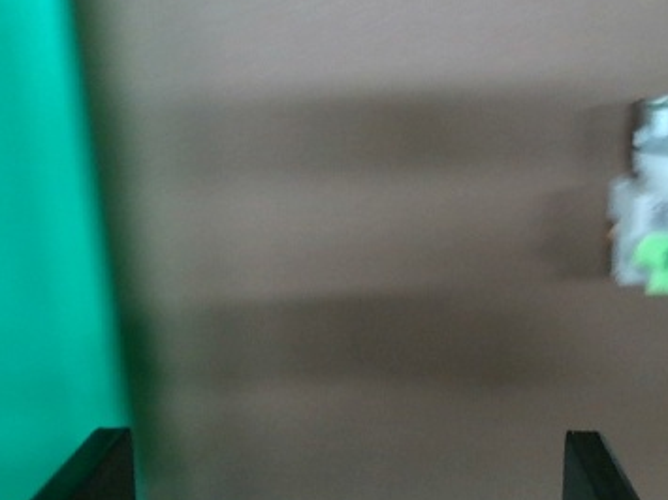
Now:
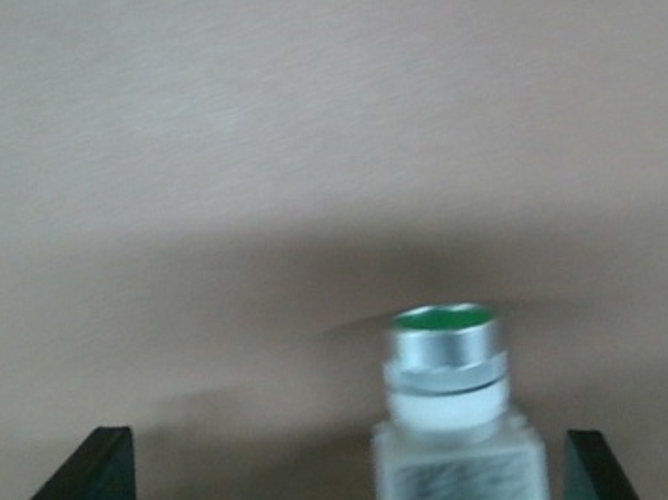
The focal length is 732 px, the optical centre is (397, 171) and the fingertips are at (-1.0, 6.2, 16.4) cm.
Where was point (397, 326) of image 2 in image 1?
[653, 106]
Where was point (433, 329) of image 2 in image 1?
out of view
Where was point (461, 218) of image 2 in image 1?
out of view
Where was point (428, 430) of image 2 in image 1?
[667, 177]
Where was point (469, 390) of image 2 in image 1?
out of view
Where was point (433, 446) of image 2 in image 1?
out of view
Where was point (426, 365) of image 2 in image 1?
out of view
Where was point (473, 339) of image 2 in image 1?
out of view
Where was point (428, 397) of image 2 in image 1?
[666, 157]
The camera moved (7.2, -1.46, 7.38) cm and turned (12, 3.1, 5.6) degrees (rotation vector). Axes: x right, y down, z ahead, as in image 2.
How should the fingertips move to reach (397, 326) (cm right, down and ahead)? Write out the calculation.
Same point in image 1: (653, 106)
Lens distortion: small
With the camera's turn undone = (653, 106) rotated by (-12, -3.1, -5.6) degrees = (609, 237)
Disparity in x = 609 − 397 = 212 px
Pixels from centre = 609 − 397 = 212 px
Depth = (focal length × move right − pixels from centre × move ahead) ÷ disparity = (732 × 7.2 − 212 × 7.38) ÷ 212 = (5270.4 − 1564.56) ÷ 212 = 3705.84 ÷ 212 = 17.5 cm
Right of the camera = (x − centre x) × depth ÷ focal length = (397 − 397) × 17.5 ÷ 732 = 0.0 cm
Down from the camera = (y − centre y) × depth ÷ focal length = (326 − 171) × 17.5 ÷ 732 = 3.7 cm
Offset = (right, down, depth) − fingertips = (0.0, 3.7, 17.5) − (-1.0, 6.2, 16.4) = (1.0, -2.5, 1.1) cm
Between the fingers? no
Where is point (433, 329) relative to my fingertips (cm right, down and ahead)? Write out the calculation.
Same point in image 1: out of view, so can't triangulate
Depth ≈ 16.7 cm
Right of the camera = (x − centre x) × depth ÷ focal length = (433 − 397) × 16.7 ÷ 732 = 0.8 cm
Down from the camera = (y − centre y) × depth ÷ focal length = (329 − 171) × 16.7 ÷ 732 = 3.6 cm
Offset = (right, down, depth) − fingertips = (0.8, 3.6, 16.7) − (-1.0, 6.2, 16.4) = (1.8, -2.6, 0.3) cm
Between the fingers? no
